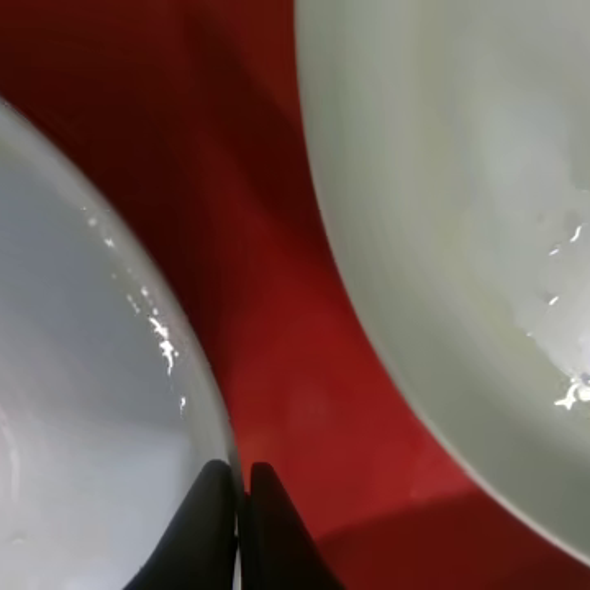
Before grasping the pale plate at (538,153), what lateral and vertical alignment move is needed?
A) 2 in right; 2 in down
B) 2 in right; 2 in up
C) 2 in left; 2 in up
D) 2 in left; 2 in down
B
Would the pale plate at (538,153) remain out ahead of the end effector after it moves 0.9 in forward?
A) Yes
B) No
B
